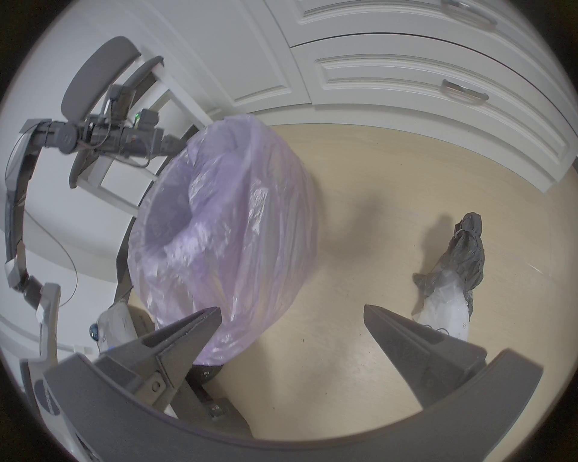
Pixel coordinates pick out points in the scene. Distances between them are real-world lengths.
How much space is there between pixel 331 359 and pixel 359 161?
0.442 meters

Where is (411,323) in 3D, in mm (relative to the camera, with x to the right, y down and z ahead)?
(58, 44, 55)

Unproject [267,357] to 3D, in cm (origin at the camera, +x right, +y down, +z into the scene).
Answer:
(-4.6, 26.7, 27.1)

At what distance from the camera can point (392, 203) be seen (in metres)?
0.289

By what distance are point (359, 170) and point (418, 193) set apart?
0.149m

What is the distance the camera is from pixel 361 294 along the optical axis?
0.256m

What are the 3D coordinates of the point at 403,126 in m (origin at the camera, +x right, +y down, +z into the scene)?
(0.314, -0.287, 0.316)

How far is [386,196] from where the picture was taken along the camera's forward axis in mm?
301

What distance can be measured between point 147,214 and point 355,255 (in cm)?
37.6

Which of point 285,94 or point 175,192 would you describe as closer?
point 175,192

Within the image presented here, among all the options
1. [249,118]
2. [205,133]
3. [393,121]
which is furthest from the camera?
[393,121]

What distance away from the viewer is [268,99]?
441 mm

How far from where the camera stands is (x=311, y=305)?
0.285 metres

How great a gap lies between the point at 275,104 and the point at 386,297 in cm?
63.5

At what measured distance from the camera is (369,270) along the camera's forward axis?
0.266m

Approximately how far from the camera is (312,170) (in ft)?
1.335

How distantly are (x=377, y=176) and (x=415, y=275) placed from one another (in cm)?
23.0

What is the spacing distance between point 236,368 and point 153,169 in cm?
120.6

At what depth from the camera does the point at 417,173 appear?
0.284m

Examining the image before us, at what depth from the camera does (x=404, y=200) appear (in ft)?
0.921

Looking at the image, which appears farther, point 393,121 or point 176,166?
point 393,121

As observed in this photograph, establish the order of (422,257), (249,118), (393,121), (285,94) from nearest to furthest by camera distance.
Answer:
1. (249,118)
2. (422,257)
3. (393,121)
4. (285,94)

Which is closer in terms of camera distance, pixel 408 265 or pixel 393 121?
pixel 408 265
